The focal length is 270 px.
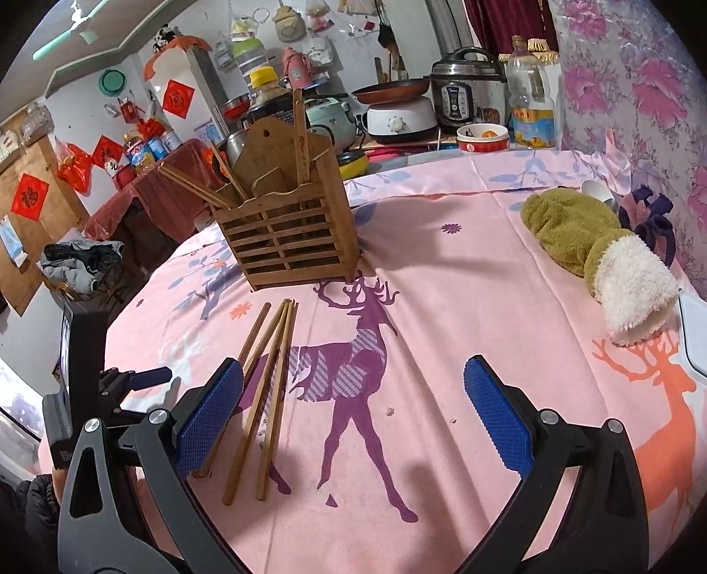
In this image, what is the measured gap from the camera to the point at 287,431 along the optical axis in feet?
0.586

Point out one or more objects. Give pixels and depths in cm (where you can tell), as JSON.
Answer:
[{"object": "oil bottle", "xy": [530, 105], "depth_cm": 40.0}, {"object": "slatted wooden utensil holder", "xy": [291, 238], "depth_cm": 28.9}, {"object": "bowl", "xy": [481, 137]}, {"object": "table", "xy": [507, 282], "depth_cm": 22.6}, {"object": "pressure cooker", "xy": [468, 92], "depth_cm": 57.9}]

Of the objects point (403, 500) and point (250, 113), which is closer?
point (403, 500)

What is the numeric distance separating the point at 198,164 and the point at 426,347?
221.0 centimetres

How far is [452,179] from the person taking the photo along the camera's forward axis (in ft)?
1.383

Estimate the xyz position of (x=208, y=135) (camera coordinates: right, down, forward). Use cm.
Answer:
(-129.4, -130.9, 190.9)

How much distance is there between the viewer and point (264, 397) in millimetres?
208

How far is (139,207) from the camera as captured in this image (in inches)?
50.41

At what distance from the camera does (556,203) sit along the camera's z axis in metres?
0.211

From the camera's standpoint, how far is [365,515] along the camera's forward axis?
118mm

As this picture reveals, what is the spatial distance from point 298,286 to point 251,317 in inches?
2.66

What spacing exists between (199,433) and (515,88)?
3.271ft

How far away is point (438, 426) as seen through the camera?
152 mm

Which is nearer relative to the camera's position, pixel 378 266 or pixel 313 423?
pixel 313 423

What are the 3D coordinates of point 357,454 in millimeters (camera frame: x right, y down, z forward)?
(2, 113, 153)

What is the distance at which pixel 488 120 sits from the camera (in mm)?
629

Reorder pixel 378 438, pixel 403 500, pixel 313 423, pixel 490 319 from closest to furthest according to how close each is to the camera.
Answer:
pixel 403 500 < pixel 378 438 < pixel 313 423 < pixel 490 319

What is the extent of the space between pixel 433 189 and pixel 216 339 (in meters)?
0.385
